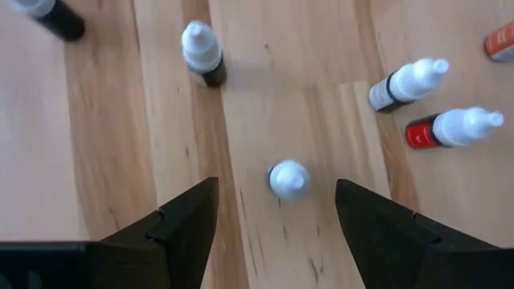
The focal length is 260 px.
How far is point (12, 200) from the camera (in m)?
0.146
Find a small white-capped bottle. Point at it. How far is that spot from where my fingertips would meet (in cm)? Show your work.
Where the fingertips would meet: pixel (283, 192), depth ~ 11.0 cm
Small white-capped bottle: pixel (202, 52), depth ~ 11.5 cm
Forward = object depth - fingertip depth = 11.5 - 11.0 = 0.5 cm
Right of the fingertips ~ -3.5 cm
Down from the fingertips ~ -6.1 cm
Total distance = sqrt(forward**2 + right**2 + down**2) = sqrt(0.5**2 + (-3.5)**2 + (-6.1)**2) = 7.1 cm
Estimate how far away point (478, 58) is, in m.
0.162
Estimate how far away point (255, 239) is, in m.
0.147
